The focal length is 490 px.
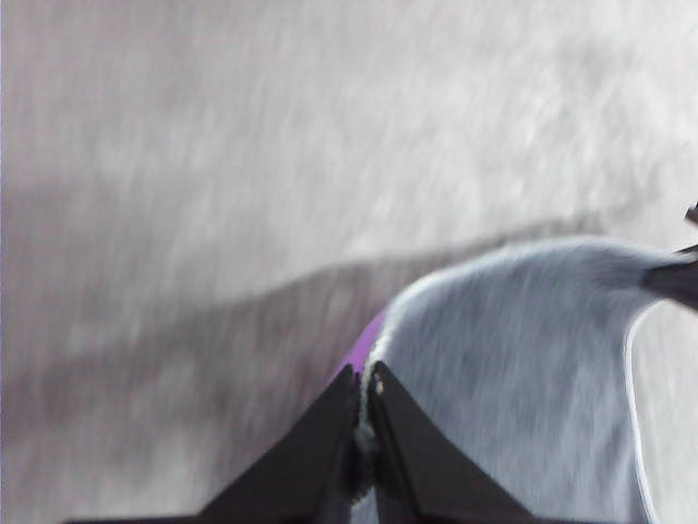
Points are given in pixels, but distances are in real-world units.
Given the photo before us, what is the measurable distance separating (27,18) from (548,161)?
0.732 ft

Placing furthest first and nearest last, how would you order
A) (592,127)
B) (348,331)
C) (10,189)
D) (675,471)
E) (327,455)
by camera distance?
1. (675,471)
2. (592,127)
3. (348,331)
4. (10,189)
5. (327,455)

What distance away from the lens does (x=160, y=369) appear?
0.122m

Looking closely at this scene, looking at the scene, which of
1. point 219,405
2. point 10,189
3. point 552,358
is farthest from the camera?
point 552,358

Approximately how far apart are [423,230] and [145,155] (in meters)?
0.102

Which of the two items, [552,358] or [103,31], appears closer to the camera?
[103,31]

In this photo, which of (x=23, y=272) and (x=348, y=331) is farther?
(x=348, y=331)

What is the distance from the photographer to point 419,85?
0.194 meters

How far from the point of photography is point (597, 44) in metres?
0.307

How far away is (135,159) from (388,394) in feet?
0.271

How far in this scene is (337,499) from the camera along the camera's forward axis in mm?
82

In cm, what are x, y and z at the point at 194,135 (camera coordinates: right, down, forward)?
(-4.5, -3.3, 13.2)

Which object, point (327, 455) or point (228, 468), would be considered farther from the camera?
point (228, 468)

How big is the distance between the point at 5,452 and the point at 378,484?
7.6 centimetres

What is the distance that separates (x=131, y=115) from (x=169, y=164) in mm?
14

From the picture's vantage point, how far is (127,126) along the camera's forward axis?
0.398ft

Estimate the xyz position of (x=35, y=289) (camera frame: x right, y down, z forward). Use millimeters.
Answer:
(-70, 6, 106)

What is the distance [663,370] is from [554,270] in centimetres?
16.0

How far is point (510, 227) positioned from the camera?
0.228 m

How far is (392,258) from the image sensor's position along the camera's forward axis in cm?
17.6

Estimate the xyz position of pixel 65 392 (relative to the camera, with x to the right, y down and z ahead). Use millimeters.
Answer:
(-64, 28, 108)

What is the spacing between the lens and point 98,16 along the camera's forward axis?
0.119 m

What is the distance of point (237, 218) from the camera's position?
13.8cm
